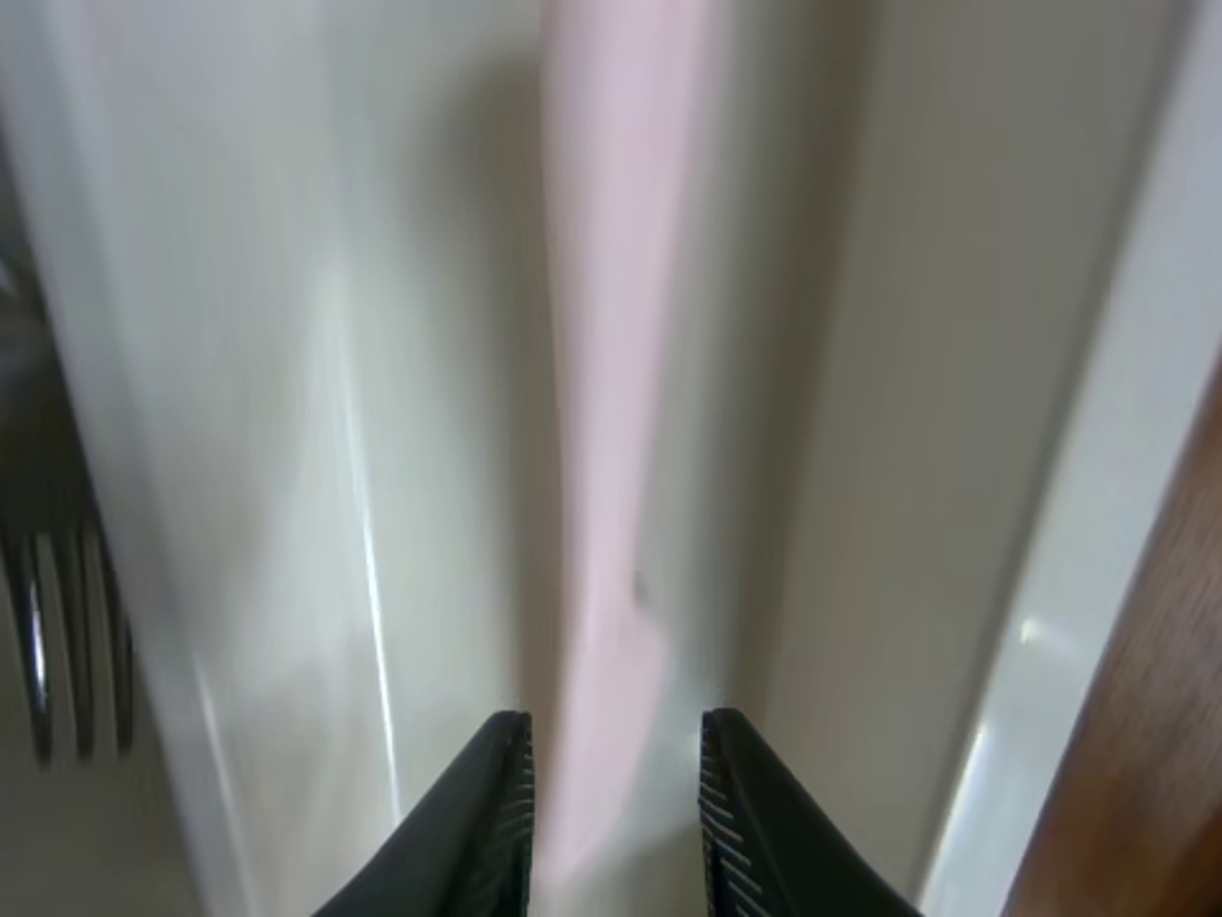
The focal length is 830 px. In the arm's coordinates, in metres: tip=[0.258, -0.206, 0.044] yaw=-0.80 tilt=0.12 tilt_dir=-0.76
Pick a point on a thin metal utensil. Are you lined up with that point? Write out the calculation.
Thin metal utensil: at (14, 406)
Spot straight below the gripper: (580, 516)
Gap right in the picture: about -0.081 m
Gap up in the picture: about 0.027 m
Picture right, in the arm's axes = (cos(yaw), sin(yaw)) = (cos(-0.80), sin(-0.80)) = (0.697, -0.717)
Picture up, in the arm's axes = (-sin(yaw), cos(yaw)) = (0.717, 0.697)
Move = gap right * picture right + gap up * picture up = -0.081 * (0.697, -0.717) + 0.027 * (0.717, 0.697) = (-0.037, 0.077) m
Goal = tip + move = (0.258, -0.206) + (-0.037, 0.077) = (0.221, -0.129) m
Distance to move = sqrt((-0.037)^2 + 0.077^2) = 0.085 m
Lined up (within 0.02 m)? 0.085 >= 0.02, so no
